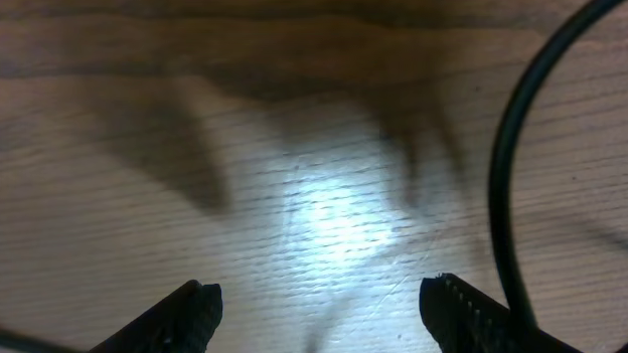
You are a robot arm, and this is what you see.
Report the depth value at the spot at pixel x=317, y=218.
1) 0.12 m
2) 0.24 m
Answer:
1
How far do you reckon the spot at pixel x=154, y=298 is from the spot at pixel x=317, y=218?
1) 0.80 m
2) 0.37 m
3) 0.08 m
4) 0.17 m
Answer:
3
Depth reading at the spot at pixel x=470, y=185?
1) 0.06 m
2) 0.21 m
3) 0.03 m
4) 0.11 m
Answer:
4
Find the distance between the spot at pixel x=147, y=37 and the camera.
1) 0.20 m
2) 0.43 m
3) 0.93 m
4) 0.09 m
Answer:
4
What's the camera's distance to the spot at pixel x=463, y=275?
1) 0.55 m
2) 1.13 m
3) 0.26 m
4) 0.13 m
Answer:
4
